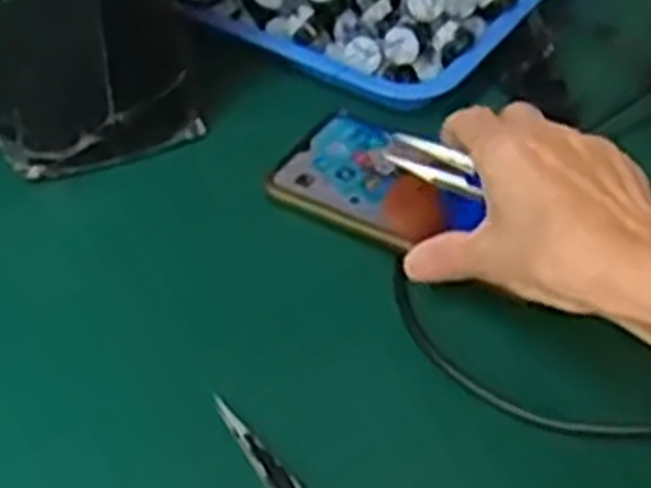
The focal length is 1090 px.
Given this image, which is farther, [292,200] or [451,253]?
[292,200]

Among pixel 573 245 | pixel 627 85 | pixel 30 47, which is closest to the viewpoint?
pixel 573 245

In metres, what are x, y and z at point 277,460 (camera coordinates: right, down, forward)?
(-0.020, 0.090, 0.466)

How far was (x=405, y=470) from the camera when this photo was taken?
468mm

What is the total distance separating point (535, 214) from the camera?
43.5 centimetres

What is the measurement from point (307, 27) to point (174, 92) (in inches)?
3.95

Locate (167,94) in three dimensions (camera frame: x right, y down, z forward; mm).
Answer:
(-84, -80, 585)

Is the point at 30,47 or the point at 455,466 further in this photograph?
the point at 30,47

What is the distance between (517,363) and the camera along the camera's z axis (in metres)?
0.50

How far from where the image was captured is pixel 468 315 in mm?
520

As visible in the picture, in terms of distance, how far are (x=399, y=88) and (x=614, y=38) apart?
147mm

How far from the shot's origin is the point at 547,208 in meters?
0.43

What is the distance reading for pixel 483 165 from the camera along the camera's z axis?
1.545 ft

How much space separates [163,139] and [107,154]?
0.102 feet

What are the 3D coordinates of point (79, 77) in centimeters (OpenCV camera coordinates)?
(-12.1, -8.2, 53.9)

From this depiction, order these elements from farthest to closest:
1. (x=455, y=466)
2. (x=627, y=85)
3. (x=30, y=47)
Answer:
(x=627, y=85) → (x=30, y=47) → (x=455, y=466)

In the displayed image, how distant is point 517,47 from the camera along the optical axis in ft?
2.15

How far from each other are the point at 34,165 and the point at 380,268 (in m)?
0.20

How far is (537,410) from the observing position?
482 millimetres

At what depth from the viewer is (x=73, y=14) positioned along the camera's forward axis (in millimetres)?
503

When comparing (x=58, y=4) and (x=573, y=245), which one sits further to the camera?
(x=58, y=4)

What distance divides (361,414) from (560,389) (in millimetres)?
88

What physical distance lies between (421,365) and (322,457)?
0.219ft
